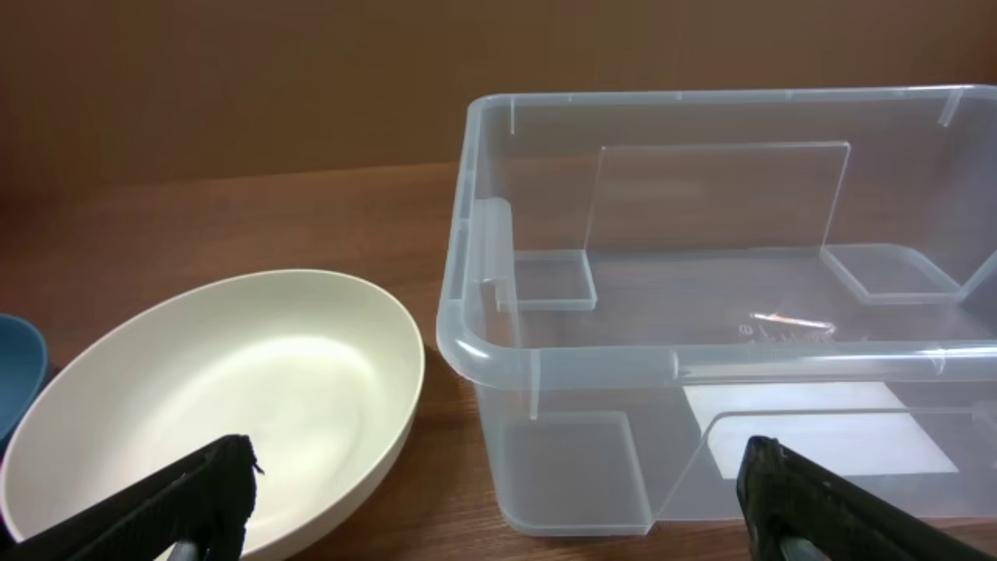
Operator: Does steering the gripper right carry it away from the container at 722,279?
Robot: Nope
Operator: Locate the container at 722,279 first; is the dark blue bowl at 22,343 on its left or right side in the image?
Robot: Left
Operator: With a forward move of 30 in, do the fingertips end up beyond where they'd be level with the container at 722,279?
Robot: Yep
